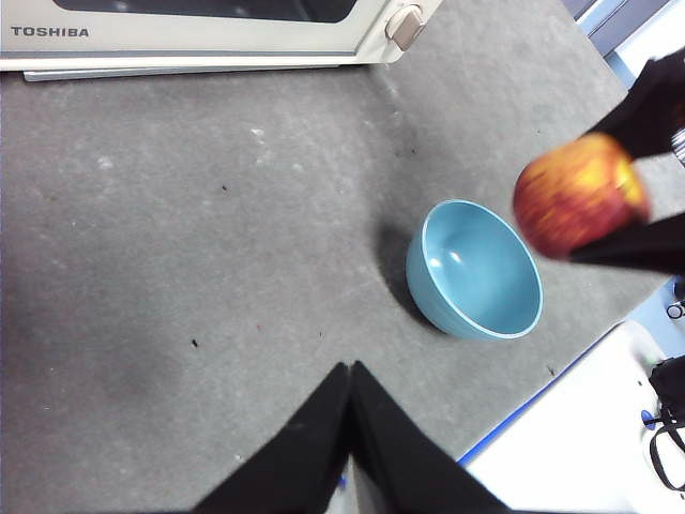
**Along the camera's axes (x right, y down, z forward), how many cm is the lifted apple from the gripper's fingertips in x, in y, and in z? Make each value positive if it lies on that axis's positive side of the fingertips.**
10.6, -5.9, 10.5

